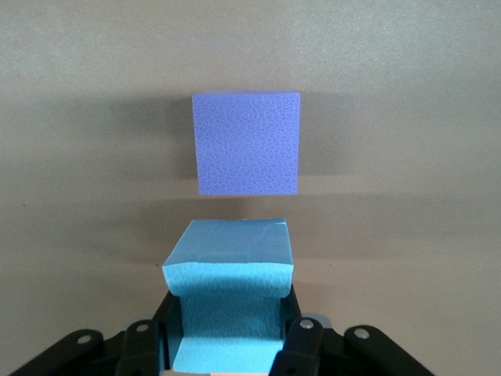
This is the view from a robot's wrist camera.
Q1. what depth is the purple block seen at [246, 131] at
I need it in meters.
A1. 0.172 meters

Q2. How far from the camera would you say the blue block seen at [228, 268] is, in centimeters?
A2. 13.7 centimeters

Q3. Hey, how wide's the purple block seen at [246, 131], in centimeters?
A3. 5.9 centimeters

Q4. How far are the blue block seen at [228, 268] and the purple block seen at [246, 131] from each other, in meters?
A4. 0.077 meters

